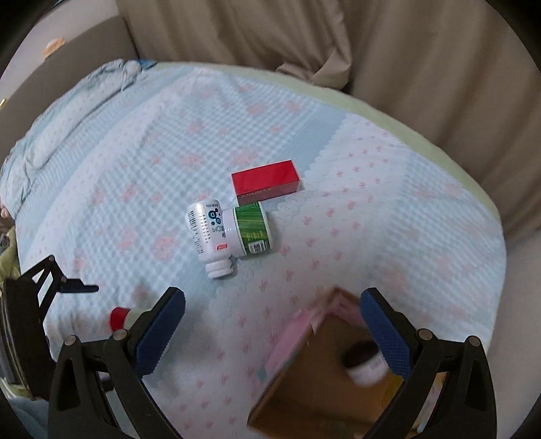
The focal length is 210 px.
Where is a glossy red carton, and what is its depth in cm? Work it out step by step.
Position in the image: (273, 180)
Endpoints: (235, 189), (297, 174)
Size in the image = √((297 - 235)² + (189 - 174)²) = 64 px
Actual size ≈ 9.7 cm
Distance from the camera = focal length · actual size / size in the image = 210 · 9.7 / 64 = 31.8 cm
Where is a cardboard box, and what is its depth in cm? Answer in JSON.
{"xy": [310, 398], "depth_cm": 20.3}
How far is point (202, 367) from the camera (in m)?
0.227
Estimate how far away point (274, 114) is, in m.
0.414
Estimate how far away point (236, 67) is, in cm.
55.2
